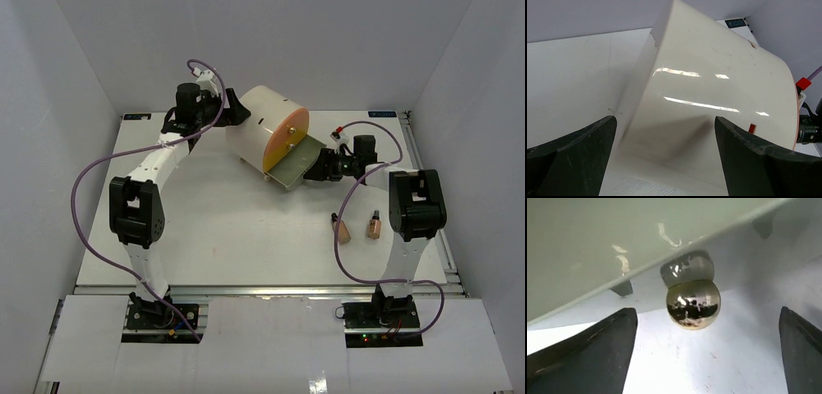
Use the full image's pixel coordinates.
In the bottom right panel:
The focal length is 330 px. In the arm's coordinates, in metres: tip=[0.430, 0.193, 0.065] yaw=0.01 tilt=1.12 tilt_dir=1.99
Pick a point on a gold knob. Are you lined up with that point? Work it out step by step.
Gold knob: pixel (693, 303)
Going straight down, the gripper lands at: (707, 316)
Error right in the image ≈ 0.008 m, ignoring height (the point only appears left of the landing spot because of the viewpoint)
Error up in the image ≈ 0.005 m
Image right, in the arm's axes = (cos(yaw), sin(yaw)) = (cos(0.01), sin(0.01)) = (1.000, 0.010)
Image up, in the arm's axes = (-sin(yaw), cos(yaw)) = (-0.010, 1.000)
Move = error right · image right + error up · image up = 0.008 · (1.000, 0.010) + 0.005 · (-0.010, 1.000) = (0.008, 0.005) m
Target = tip + move = (0.430, 0.193) + (0.008, 0.005) = (0.438, 0.198) m
Distance to move = √(0.008² + 0.005²) = 0.009 m
Lined up (within 0.02 m)? 0.009 < 0.02, so yes
